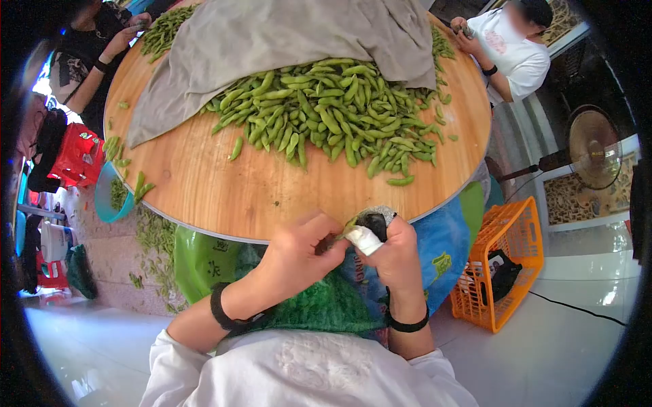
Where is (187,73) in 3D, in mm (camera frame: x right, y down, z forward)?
(-265, -264, 259)

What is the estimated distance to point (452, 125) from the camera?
360 mm

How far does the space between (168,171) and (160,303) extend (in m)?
1.07

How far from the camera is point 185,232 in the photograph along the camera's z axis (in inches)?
13.02

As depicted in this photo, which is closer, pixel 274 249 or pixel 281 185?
pixel 274 249

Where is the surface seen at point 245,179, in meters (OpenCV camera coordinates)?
(-0.117, -0.047, 0.275)

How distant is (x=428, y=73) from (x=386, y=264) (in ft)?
1.18

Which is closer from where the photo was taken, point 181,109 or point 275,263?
point 275,263

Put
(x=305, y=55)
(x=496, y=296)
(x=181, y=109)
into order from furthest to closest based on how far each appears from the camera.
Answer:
(x=496, y=296), (x=181, y=109), (x=305, y=55)

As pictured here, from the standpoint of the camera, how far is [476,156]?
14.19 inches

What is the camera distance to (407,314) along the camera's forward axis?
257 millimetres

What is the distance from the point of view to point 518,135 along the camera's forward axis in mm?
1055

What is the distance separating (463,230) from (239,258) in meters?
0.49

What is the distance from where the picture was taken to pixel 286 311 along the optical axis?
0.28 meters

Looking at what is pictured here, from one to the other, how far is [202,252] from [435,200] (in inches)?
16.46

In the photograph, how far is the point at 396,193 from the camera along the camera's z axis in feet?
1.03

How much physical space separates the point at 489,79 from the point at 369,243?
31.98 inches

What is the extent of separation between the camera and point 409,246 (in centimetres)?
22.1

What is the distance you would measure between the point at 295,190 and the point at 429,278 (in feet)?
1.03

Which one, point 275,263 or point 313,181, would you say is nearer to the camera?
point 275,263

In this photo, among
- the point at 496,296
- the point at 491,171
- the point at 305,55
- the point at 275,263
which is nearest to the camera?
the point at 275,263

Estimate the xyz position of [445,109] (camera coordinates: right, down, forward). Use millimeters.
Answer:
(259, -225, 364)

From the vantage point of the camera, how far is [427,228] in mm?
387
